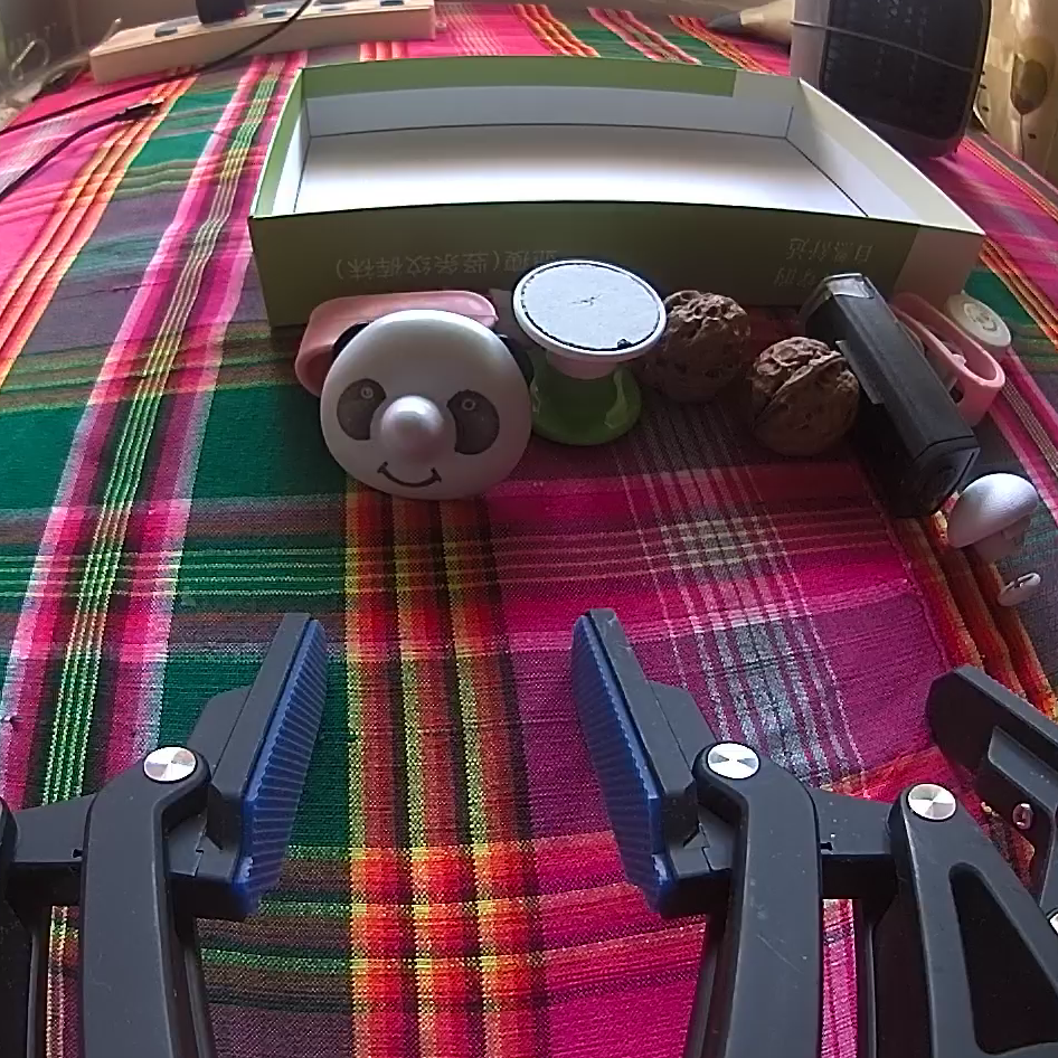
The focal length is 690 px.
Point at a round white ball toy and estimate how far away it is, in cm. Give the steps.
Pixel: (424, 395)
Opposite edges: (321, 404), (530, 404)
Size in pixels = 530 - 321 = 209 px
True size: about 4.3 cm
Depth = focal length * true size / size in pixels = 690 * 4.3 / 209 = 14.2 cm
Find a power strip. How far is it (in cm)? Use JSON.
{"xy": [375, 16], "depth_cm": 39.5}
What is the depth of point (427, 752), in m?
0.113
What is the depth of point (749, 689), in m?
0.118
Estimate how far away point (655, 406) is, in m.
0.169
